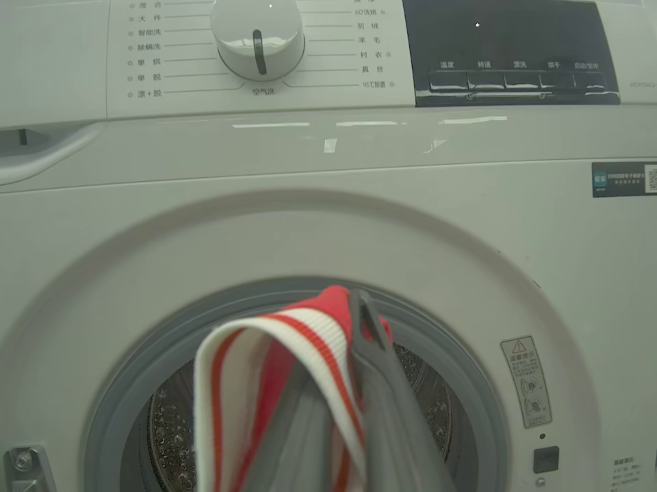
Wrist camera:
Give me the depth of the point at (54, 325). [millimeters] 217
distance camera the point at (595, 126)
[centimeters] 22.7
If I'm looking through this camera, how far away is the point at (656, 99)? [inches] 9.1
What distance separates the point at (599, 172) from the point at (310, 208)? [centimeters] 20.7
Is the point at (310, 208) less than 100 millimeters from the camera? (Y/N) N
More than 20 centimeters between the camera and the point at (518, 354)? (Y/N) Y
